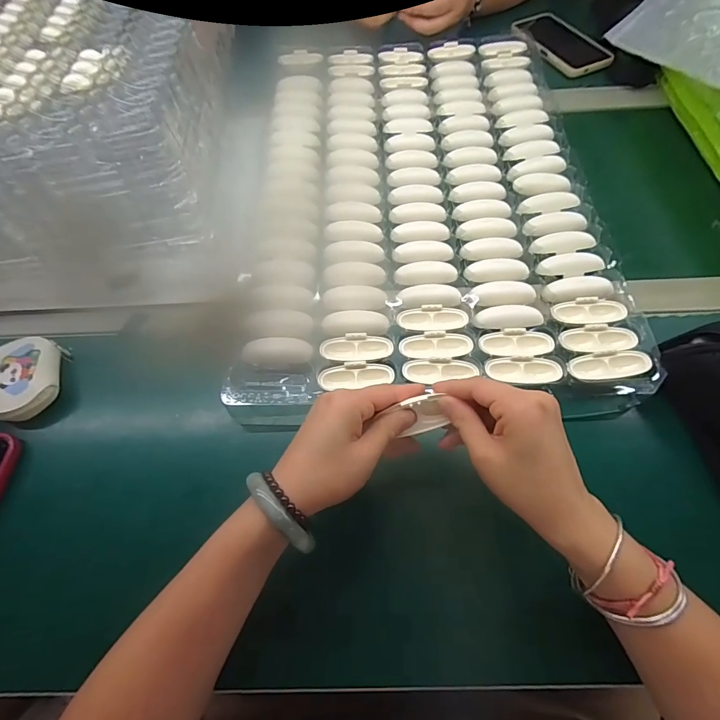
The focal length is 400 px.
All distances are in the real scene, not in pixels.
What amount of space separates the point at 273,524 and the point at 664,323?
415 mm

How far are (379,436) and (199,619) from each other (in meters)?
0.16

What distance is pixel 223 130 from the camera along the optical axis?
1.559ft

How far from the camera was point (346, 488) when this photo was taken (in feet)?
0.88

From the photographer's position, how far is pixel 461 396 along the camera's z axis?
0.938 ft

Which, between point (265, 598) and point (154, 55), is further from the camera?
point (154, 55)

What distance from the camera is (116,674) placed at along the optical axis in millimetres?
240

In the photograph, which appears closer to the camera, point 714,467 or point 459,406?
point 459,406

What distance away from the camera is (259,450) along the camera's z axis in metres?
0.38

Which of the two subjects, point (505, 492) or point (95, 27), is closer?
point (505, 492)

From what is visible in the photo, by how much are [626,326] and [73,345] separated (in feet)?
1.81

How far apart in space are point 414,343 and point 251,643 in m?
0.27

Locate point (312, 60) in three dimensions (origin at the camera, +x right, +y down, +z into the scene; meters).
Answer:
(-0.070, -0.441, 0.597)

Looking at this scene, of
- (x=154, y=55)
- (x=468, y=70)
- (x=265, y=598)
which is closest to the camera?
(x=265, y=598)

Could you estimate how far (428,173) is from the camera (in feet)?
1.64

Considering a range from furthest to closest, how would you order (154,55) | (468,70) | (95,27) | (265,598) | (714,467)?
1. (468,70)
2. (95,27)
3. (154,55)
4. (714,467)
5. (265,598)

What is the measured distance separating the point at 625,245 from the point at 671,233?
0.06m

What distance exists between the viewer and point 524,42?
0.59 meters

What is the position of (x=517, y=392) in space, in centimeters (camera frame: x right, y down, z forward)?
(9.9, 2.0, 25.4)

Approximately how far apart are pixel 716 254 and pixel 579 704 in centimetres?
53.8

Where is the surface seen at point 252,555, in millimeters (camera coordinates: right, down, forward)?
(-67, 123, 254)

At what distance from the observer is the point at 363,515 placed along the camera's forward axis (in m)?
0.32

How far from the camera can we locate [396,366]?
36.8 cm
